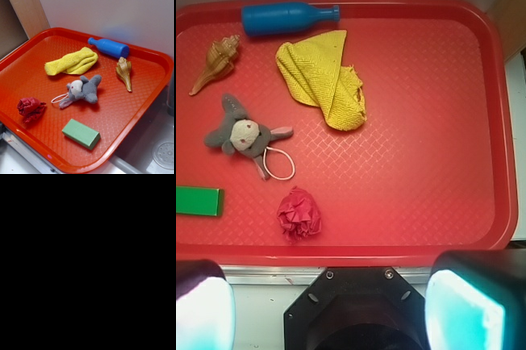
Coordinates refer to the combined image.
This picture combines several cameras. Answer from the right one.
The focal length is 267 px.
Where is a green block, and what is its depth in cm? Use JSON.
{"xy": [194, 201], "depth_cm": 30.0}
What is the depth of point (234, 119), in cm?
30.0
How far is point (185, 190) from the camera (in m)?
0.301
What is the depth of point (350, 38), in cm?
32.6
